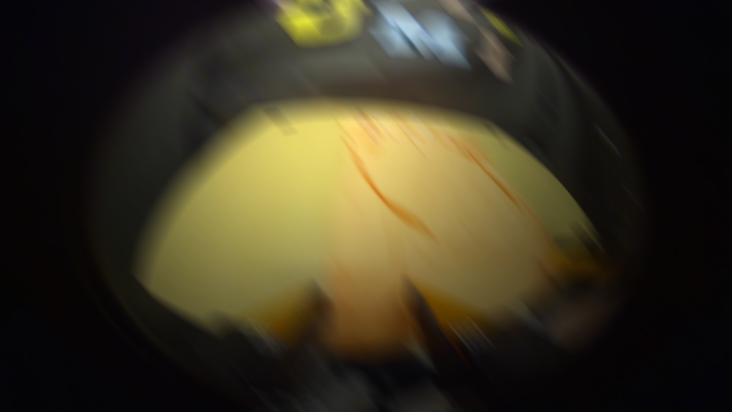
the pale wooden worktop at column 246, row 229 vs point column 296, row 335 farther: the pale wooden worktop at column 246, row 229
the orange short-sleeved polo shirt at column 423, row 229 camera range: 23.0cm
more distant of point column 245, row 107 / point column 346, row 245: point column 245, row 107
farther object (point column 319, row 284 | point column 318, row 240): point column 318, row 240
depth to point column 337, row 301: 15.8cm
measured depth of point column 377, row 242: 21.4cm
